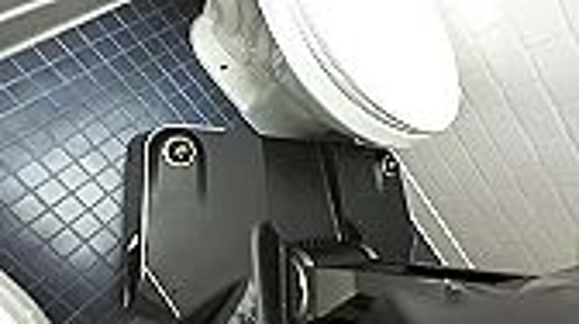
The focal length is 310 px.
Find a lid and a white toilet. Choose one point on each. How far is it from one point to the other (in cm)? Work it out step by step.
Lid: at (377, 43), depth ≈ 57.4 cm
White toilet: at (322, 67), depth ≈ 55.0 cm
Gap across the image ≈ 11.9 cm
Depth gap = 57.4 - 55.0 = 2.4 cm
Distance = √(gap across the image² + depth gap²) = √(11.9² + 2.4²) = 12.1 cm
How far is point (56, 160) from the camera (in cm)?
67.9
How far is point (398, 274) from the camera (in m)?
0.397
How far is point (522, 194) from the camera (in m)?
0.895
